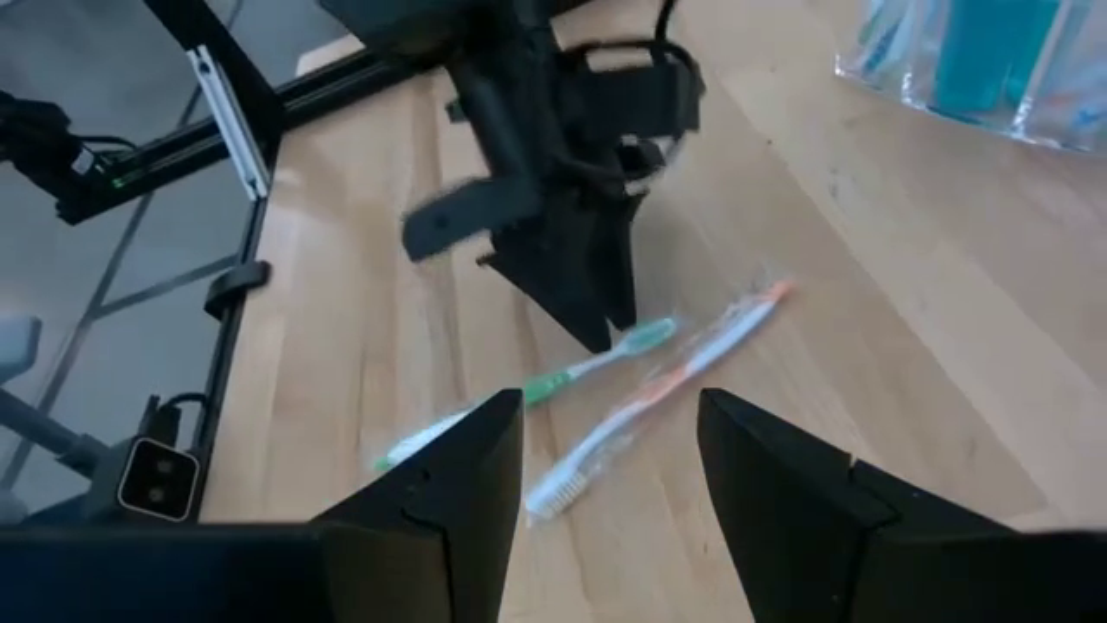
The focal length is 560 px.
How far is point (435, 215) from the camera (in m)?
0.218
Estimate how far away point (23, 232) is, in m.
2.212
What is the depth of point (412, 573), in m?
0.049
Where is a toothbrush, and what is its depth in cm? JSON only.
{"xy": [578, 468], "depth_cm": 28.3}
